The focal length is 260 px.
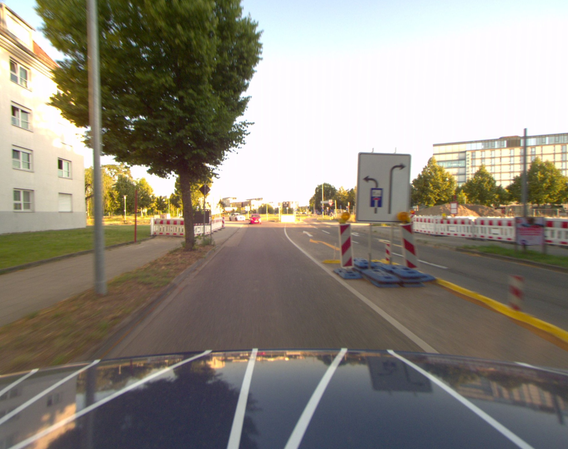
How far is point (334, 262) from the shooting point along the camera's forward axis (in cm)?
828

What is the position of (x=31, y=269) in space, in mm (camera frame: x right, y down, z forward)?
(-6712, 1191, 6273)

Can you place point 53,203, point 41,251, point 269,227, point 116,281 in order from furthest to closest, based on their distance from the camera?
point 269,227, point 53,203, point 41,251, point 116,281

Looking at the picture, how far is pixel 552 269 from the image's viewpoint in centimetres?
790

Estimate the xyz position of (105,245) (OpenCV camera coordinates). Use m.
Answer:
(-8.16, 0.98, 11.06)

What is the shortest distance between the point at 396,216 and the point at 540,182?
250 feet

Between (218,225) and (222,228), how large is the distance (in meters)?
2.87

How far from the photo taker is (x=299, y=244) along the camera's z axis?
567 inches

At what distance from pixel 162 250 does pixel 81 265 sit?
353cm

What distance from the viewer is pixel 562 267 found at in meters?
8.32

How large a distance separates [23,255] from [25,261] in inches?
43.7

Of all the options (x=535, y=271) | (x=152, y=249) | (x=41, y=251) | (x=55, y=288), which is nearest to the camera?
(x=55, y=288)

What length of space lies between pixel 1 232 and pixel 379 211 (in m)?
20.2

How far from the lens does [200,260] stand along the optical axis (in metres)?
8.86

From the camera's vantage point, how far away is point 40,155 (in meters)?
16.4

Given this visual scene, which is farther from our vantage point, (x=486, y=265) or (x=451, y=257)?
(x=451, y=257)

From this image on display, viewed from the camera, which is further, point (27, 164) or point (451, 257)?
point (27, 164)

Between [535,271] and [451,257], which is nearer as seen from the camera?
[535,271]

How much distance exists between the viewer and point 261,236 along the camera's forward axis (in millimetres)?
19060

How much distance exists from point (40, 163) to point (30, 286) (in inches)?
666

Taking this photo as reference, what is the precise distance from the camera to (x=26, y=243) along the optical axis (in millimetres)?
11252

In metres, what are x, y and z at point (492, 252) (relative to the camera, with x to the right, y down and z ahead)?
(7.40, 1.00, 10.47)

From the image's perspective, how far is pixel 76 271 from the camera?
6781mm
